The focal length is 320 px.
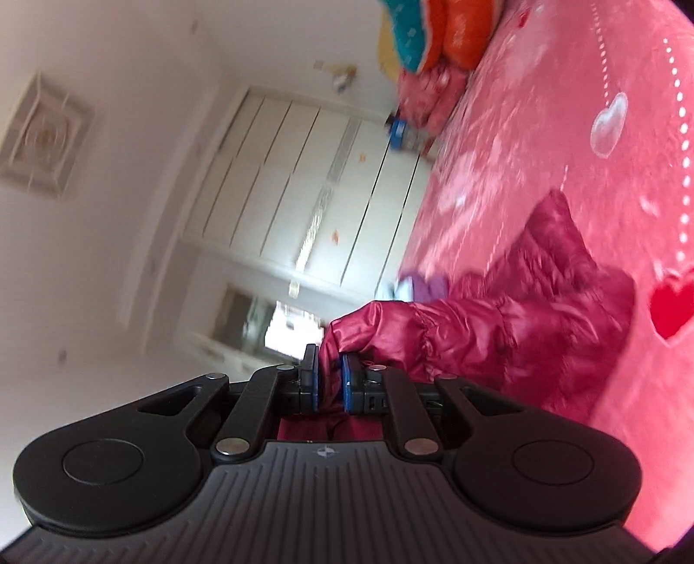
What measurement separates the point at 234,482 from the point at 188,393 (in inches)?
1.59

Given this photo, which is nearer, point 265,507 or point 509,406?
point 265,507

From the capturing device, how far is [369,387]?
0.100 metres

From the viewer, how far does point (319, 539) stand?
0.038 m

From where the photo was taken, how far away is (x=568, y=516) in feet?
0.117

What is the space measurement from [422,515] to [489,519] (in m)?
0.012

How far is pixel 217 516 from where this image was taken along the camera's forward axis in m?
0.040

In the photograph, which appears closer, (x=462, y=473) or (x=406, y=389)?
(x=462, y=473)

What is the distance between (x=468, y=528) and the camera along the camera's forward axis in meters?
0.039

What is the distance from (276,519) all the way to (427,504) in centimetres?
2.5

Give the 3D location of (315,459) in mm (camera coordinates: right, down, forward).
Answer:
(-7, 32, 57)

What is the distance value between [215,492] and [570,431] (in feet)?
0.249

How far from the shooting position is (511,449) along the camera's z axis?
5.6 centimetres

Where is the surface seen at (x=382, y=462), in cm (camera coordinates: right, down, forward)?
(0.6, 3.3, 5.7)

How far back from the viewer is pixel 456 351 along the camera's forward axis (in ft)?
0.423

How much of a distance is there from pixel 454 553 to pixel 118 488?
58 millimetres

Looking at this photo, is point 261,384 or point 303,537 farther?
point 261,384

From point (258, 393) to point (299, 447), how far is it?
27 mm

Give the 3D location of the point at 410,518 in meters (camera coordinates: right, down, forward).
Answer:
(0.010, 0.036, 0.042)

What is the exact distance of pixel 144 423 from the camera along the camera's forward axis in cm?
6.0

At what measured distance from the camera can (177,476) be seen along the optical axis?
47mm
